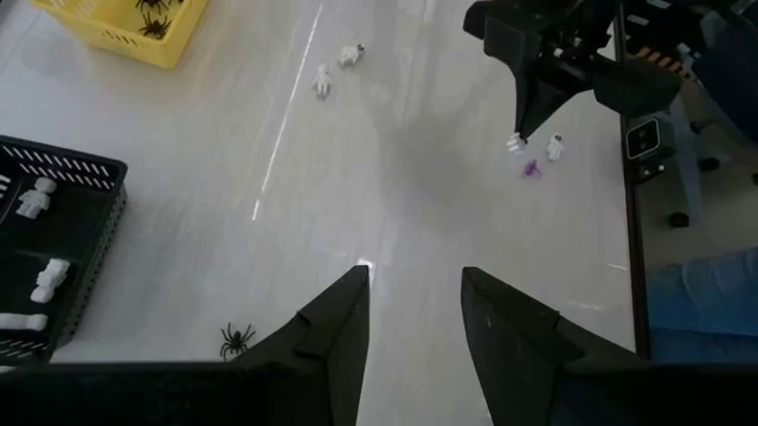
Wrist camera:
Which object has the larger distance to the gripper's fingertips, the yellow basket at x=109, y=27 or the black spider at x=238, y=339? The yellow basket
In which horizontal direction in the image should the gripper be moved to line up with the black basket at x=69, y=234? Left
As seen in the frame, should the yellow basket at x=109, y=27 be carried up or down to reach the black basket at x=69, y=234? Down
